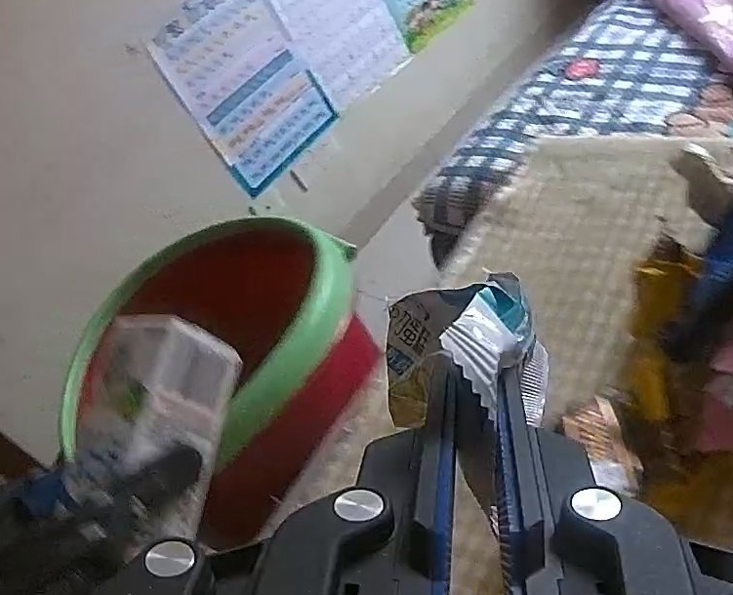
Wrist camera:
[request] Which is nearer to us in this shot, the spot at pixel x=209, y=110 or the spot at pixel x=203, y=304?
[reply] the spot at pixel x=203, y=304
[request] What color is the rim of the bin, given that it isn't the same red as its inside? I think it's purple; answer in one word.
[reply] Green
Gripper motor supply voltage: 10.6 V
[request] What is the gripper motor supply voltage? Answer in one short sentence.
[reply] The gripper motor supply voltage is 10.6 V.
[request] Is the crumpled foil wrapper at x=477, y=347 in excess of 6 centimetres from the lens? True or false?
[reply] true
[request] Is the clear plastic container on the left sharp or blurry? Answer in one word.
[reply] Blurry
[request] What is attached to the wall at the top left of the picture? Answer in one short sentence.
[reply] It is a printed calendar or chart with blue and white sections.
